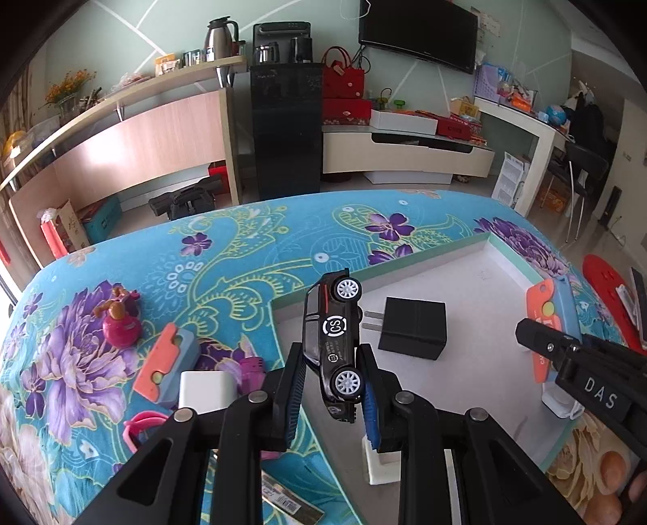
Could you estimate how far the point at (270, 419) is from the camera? Roughly 75 mm.
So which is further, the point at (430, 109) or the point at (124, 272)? The point at (430, 109).
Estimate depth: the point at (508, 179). Roughly 1279 mm.
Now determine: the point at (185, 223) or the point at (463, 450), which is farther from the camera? The point at (185, 223).
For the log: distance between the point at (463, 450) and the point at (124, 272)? Roughly 369 mm.
